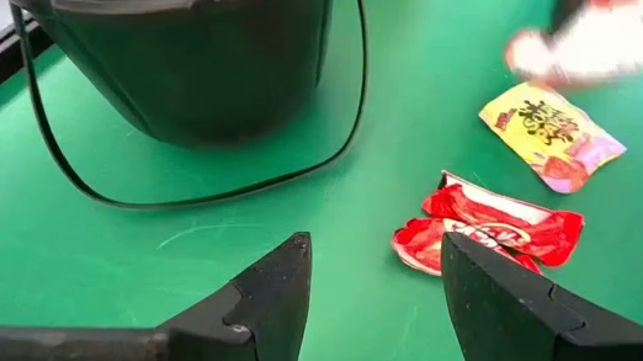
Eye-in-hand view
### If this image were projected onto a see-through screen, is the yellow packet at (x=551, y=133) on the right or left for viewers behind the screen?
Left

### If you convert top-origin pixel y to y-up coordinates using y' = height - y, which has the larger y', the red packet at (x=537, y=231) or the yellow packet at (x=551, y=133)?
The yellow packet

